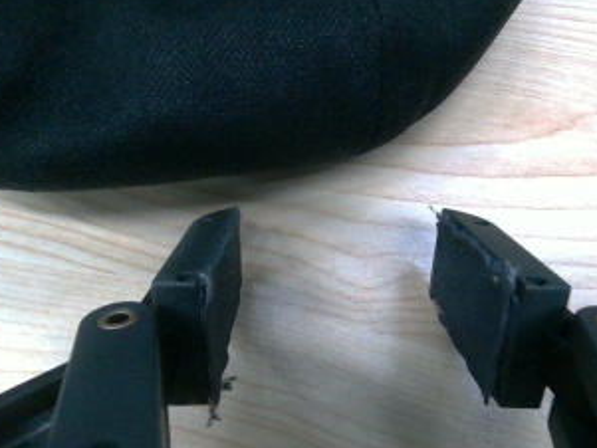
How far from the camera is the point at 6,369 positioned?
13.5 centimetres

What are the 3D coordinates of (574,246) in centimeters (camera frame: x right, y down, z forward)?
(9.2, 0.8, 14.3)

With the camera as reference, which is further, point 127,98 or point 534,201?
point 534,201

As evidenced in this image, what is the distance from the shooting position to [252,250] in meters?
0.147

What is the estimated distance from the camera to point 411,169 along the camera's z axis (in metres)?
0.157

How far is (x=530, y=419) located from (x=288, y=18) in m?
0.136

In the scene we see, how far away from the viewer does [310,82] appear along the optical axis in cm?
12.5

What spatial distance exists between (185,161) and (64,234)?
5.7cm

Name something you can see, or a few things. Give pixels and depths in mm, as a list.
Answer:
- black cap (173, 78): 119 mm

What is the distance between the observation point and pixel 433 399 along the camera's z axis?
0.129m

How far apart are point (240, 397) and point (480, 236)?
8.6 cm

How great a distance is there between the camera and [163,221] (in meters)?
0.153

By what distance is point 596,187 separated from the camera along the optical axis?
0.151 m

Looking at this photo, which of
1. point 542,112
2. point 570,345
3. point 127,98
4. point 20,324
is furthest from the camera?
point 542,112

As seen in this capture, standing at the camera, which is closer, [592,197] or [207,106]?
[207,106]

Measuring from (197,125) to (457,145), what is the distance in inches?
3.74

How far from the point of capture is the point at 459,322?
0.091 m

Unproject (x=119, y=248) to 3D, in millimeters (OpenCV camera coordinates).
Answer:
(-63, 9, 150)
